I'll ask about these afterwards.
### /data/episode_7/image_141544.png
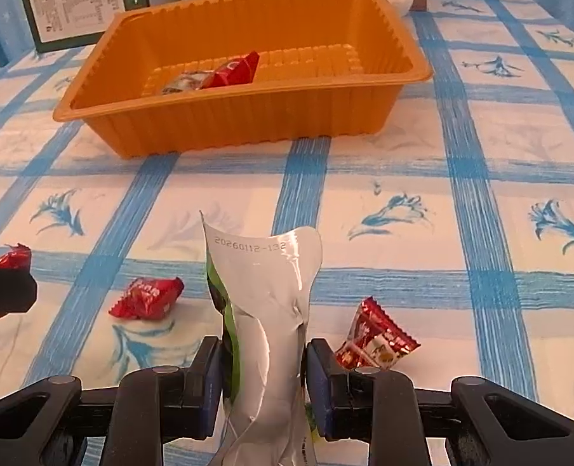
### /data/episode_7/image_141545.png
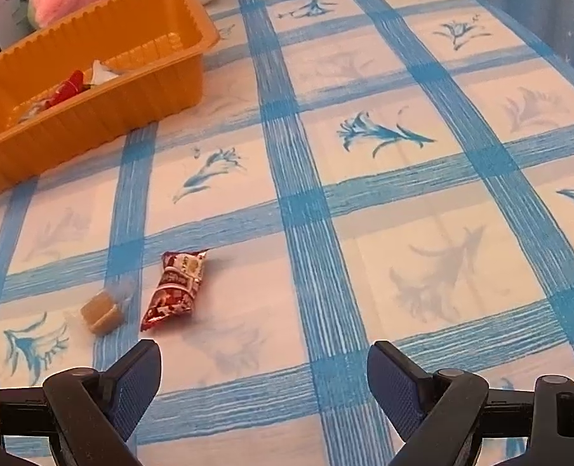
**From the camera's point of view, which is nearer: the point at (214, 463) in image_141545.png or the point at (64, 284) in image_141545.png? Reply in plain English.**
Looking at the point at (214, 463) in image_141545.png and the point at (64, 284) in image_141545.png, the camera sits closer to the point at (214, 463) in image_141545.png.

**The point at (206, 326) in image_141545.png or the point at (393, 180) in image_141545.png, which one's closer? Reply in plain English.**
Between the point at (393, 180) in image_141545.png and the point at (206, 326) in image_141545.png, the one more in the foreground is the point at (206, 326) in image_141545.png.

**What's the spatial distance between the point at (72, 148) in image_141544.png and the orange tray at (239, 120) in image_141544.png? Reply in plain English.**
distance from the point at (72, 148) in image_141544.png to the orange tray at (239, 120) in image_141544.png is roughly 16.7 centimeters

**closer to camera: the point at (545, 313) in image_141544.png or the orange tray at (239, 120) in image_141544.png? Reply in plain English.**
For the point at (545, 313) in image_141544.png versus the orange tray at (239, 120) in image_141544.png, closer to the camera is the point at (545, 313) in image_141544.png.

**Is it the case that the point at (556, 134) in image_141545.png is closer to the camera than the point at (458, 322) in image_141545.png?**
No.

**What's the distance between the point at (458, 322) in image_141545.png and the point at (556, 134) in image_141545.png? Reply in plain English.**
Straight-line distance, the point at (458, 322) in image_141545.png to the point at (556, 134) in image_141545.png: 15.7 centimeters.

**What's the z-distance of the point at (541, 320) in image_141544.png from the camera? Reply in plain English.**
By my estimate, the point at (541, 320) in image_141544.png is 22.2 centimeters from the camera.

